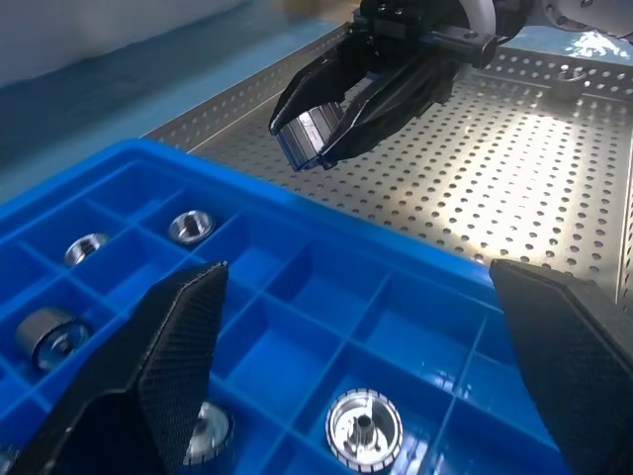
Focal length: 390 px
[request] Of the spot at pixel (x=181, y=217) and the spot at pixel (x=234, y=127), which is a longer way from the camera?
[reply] Looks like the spot at pixel (x=234, y=127).
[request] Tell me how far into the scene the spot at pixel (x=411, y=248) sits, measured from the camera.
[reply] About 22.1 cm from the camera.
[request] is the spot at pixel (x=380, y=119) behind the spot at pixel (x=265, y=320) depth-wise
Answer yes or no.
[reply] no
